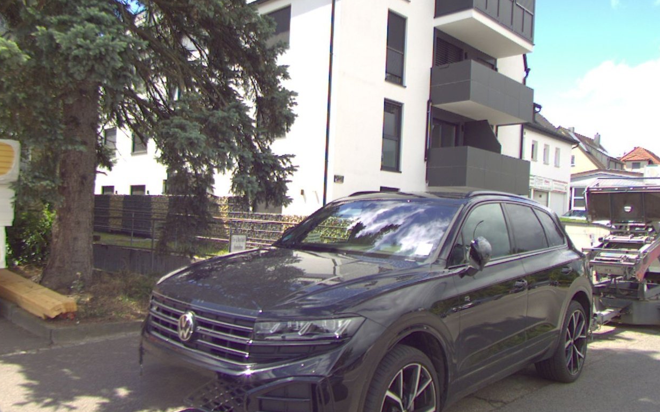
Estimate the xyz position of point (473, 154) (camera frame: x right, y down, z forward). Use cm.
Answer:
(475, -165, 1871)

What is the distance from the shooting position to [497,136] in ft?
68.2

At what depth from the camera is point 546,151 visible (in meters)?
39.5

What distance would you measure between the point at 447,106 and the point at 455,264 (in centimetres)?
1759

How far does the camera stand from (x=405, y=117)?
728 inches

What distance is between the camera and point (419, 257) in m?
3.68

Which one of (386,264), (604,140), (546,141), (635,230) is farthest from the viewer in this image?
(604,140)

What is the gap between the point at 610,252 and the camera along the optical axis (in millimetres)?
8191

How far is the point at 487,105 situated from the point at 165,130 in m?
16.6

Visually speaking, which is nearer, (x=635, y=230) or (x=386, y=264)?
(x=386, y=264)

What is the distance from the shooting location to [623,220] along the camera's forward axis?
8.74m

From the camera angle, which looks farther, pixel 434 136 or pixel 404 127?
pixel 434 136

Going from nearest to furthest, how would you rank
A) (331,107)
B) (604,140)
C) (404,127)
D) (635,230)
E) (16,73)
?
(16,73) → (635,230) → (331,107) → (404,127) → (604,140)

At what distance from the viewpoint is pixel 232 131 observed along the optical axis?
6.54 meters

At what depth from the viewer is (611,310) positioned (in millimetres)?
7881

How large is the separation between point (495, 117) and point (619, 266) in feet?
50.5

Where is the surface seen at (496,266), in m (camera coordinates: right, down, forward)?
(1.18, 0.42, 4.00)

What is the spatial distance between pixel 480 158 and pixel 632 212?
34.6 ft

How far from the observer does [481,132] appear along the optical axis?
2114 centimetres

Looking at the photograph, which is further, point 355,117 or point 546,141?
point 546,141

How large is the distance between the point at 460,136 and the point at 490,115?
6.39ft

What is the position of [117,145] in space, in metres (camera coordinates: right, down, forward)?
(-3.33, -0.92, 8.03)

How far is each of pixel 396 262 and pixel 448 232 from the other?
0.69 metres
